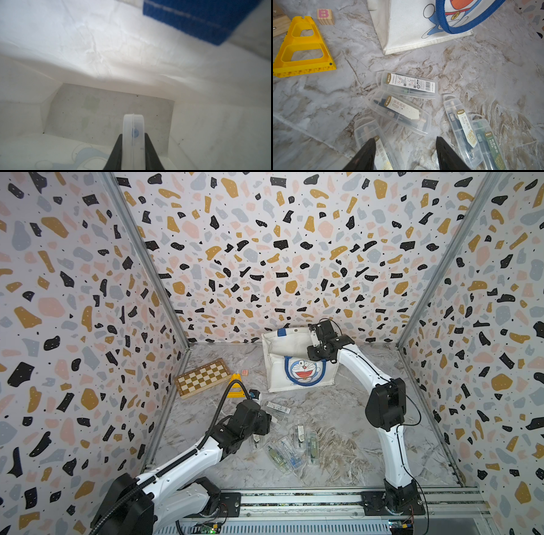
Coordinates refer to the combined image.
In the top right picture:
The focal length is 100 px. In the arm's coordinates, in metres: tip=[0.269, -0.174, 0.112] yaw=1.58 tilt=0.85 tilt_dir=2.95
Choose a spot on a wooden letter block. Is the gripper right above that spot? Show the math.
Wooden letter block: at (325, 16)
Spot straight below the gripper: (395, 134)
Error right in the image ≈ -0.175 m
Error up in the image ≈ 0.242 m
Image right, in the arm's axes = (cos(yaw), sin(yaw)) = (cos(1.58), sin(1.58)) = (-0.009, 1.000)
Image up, in the arm's axes = (-sin(yaw), cos(yaw)) = (-1.000, -0.009)
Move = error right * image right + error up * image up = -0.175 * (-0.009, 1.000) + 0.242 * (-1.000, -0.009) = (-0.240, -0.177) m
Goal = tip + move = (0.269, -0.174) + (-0.240, -0.177) = (0.029, -0.351) m
Distance to move = sqrt((-0.240)^2 + (-0.177)^2) = 0.298 m
Lined up (within 0.02 m)? 0.298 >= 0.02, so no
